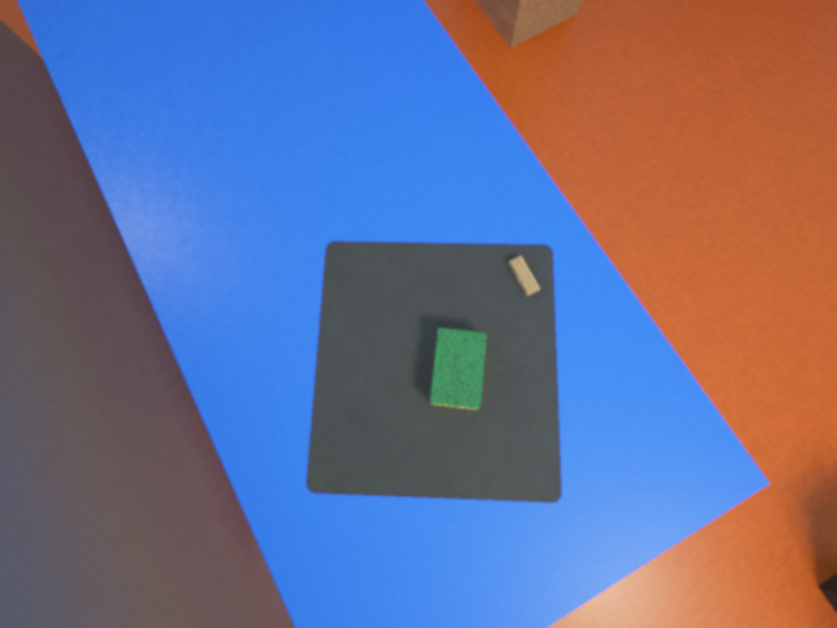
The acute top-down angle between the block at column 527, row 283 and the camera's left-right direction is 65 deg.
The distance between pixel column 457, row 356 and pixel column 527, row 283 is 154 millimeters.
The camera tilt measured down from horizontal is 77 deg.
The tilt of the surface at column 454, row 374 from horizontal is 0 deg.
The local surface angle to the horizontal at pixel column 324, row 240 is 1 deg.
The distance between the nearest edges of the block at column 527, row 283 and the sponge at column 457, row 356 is 90 millimeters.
